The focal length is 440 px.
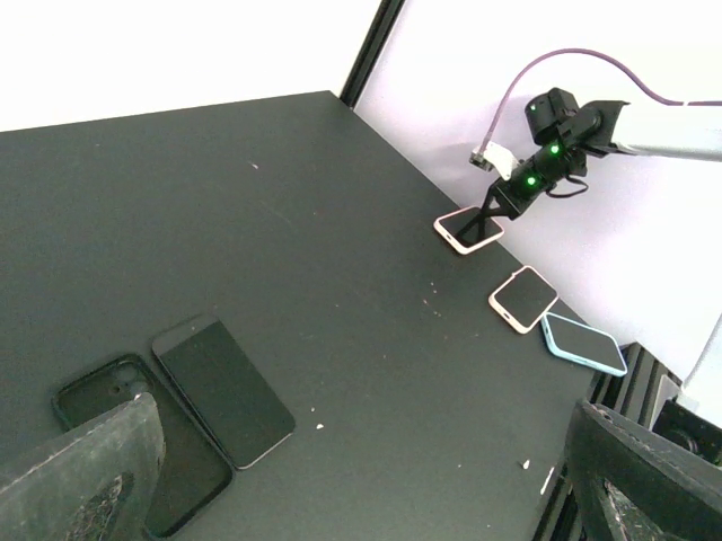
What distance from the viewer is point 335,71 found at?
861 millimetres

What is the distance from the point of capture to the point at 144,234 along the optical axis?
0.484 meters

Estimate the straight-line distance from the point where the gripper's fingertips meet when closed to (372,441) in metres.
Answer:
0.377

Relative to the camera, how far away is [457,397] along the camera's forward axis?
1.737 feet

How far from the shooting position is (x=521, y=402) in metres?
0.567

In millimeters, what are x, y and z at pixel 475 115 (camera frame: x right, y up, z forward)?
(204, 286, 802)

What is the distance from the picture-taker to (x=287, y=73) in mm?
764

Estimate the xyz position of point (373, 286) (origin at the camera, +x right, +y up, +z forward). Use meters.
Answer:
(0.014, -0.018, 0.586)

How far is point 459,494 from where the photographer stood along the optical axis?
1.479 feet

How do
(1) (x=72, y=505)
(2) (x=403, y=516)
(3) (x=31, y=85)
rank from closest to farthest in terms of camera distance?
(1) (x=72, y=505), (2) (x=403, y=516), (3) (x=31, y=85)

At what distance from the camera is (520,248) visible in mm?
842

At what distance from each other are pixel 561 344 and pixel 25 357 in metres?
0.650

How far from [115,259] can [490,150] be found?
0.556 meters

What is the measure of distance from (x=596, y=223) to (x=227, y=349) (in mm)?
633

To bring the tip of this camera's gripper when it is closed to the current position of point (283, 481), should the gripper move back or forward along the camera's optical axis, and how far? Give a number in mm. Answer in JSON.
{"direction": "forward", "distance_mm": 290}

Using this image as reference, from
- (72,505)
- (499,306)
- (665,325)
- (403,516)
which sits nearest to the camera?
(72,505)

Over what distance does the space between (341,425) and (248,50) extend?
56.1 centimetres

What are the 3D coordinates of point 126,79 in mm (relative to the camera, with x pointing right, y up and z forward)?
(-300, 246, 558)

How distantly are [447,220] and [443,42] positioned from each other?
12.83 inches

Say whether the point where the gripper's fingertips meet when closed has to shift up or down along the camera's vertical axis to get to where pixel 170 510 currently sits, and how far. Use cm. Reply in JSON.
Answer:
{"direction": "down", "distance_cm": 14.8}

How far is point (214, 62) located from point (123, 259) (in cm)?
34.7

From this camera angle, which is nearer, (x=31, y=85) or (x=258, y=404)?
(x=258, y=404)

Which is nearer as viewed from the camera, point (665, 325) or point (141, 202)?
point (141, 202)

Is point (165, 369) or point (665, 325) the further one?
point (665, 325)

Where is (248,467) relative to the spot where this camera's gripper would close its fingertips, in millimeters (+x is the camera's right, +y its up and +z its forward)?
(-99, -135, 285)

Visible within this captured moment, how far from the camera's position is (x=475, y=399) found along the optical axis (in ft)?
1.769

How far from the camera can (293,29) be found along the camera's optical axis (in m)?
0.701
